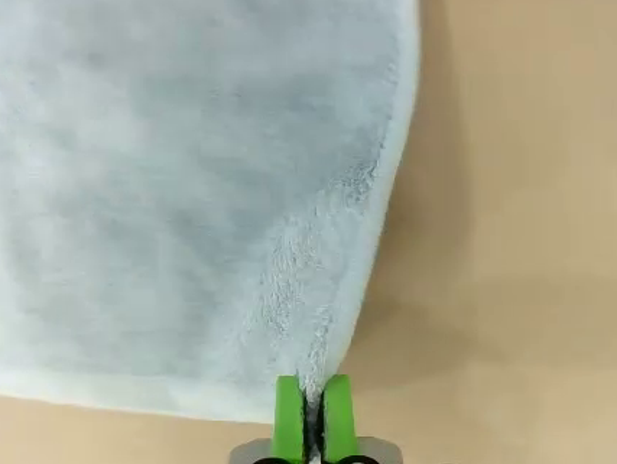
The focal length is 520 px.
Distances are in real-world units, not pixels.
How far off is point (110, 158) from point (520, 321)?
0.522 feet

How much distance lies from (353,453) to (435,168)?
0.093 metres

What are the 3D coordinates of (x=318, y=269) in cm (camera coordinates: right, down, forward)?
(0.3, 1.3, 17.9)

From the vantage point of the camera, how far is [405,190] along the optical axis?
0.167 metres

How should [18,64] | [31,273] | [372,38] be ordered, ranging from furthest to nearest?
[31,273], [18,64], [372,38]

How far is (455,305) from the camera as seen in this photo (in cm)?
17.6

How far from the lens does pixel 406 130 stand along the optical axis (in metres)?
0.161

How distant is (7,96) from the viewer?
0.598 feet

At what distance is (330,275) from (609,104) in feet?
0.361

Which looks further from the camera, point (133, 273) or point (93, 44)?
point (133, 273)

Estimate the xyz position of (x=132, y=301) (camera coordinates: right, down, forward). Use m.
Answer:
(-0.070, 0.027, 0.199)

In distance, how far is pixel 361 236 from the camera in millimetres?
171

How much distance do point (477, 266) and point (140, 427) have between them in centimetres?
16.3

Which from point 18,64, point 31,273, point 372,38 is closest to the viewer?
point 372,38

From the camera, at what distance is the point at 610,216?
156 mm

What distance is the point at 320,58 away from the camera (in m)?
0.159

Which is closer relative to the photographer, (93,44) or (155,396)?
(93,44)

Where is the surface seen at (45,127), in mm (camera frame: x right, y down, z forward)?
(-101, -42, 183)

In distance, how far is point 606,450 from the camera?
0.593 feet

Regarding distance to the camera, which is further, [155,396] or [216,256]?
[155,396]

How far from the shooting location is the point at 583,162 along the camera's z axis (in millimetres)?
153

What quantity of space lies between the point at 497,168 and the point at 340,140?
0.051 meters

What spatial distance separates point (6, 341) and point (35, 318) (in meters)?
0.028
